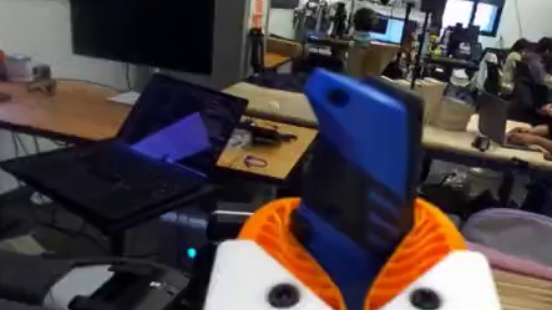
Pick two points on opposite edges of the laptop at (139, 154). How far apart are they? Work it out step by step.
Real span ≈ 41.2 cm
Opposite edges: (57, 201), (238, 98)
Apparent span = sqrt((238 - 57)^2 + (201 - 98)^2) = 208 px
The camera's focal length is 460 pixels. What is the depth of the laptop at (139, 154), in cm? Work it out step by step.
Distance = focal length * real span / apparent span = 460 * 41.2 / 208 = 91.1 cm
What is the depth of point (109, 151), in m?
1.01
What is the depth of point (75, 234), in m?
2.12
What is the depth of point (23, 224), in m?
2.11
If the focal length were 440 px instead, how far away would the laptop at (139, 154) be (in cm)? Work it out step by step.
Distance = focal length * real span / apparent span = 440 * 41.2 / 208 = 87.2 cm
